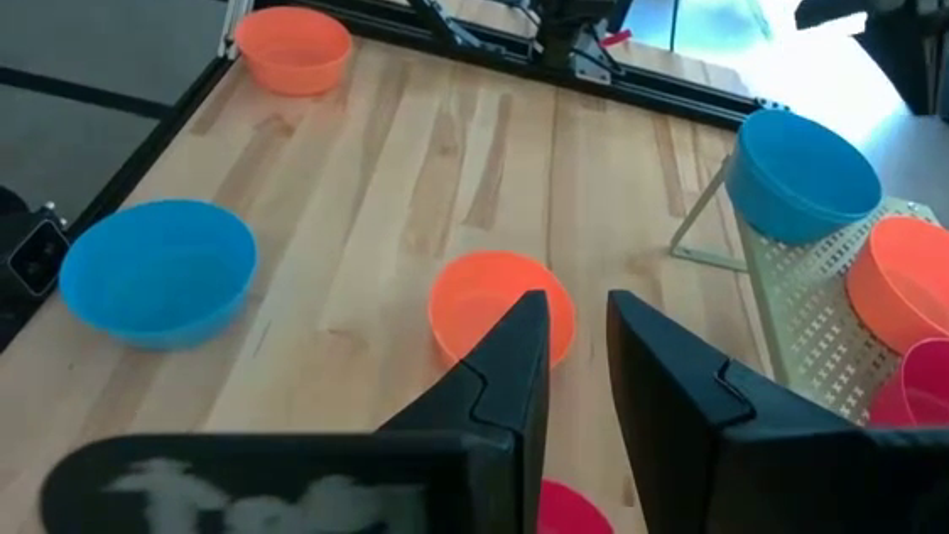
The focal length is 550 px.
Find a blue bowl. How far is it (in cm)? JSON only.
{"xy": [159, 266], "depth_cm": 42.7}
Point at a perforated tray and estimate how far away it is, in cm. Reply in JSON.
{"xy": [835, 364], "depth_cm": 37.1}
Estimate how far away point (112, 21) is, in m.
1.905
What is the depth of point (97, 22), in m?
1.880
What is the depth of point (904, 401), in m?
0.309
